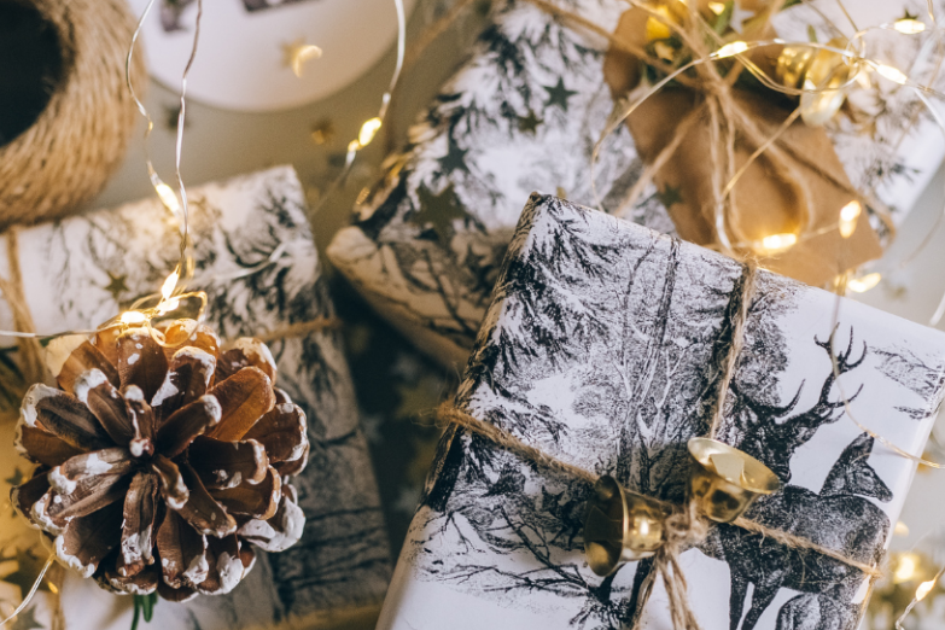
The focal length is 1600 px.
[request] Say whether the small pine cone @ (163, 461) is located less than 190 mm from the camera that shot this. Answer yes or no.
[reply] No
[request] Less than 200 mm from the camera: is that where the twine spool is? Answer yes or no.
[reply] No
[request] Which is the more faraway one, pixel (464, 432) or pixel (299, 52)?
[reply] Pixel (299, 52)
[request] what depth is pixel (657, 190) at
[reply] Approximately 367 mm
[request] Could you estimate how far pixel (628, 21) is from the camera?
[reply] Approximately 370 mm
